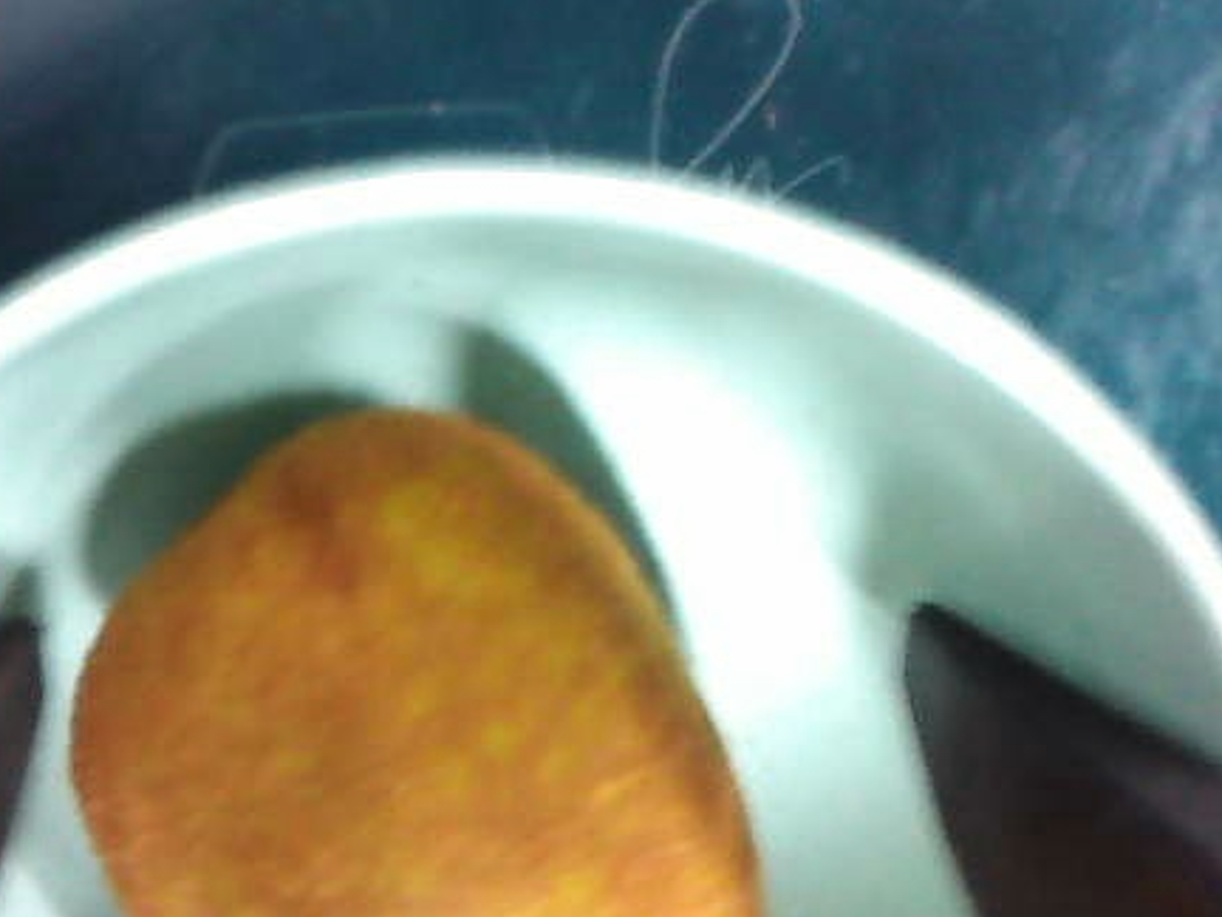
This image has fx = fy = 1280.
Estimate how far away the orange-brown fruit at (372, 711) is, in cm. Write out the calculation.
True size ≈ 5.7 cm
Opposite edges: (74, 711), (705, 711)
Size in the image = 705 - 74 = 631 px
Distance from the camera = focal length * true size / size in the image = 1280 * 5.7 / 631 = 11.6 cm
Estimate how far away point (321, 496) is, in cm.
11.3
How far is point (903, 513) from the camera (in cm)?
13.2
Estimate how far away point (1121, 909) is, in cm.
8.7
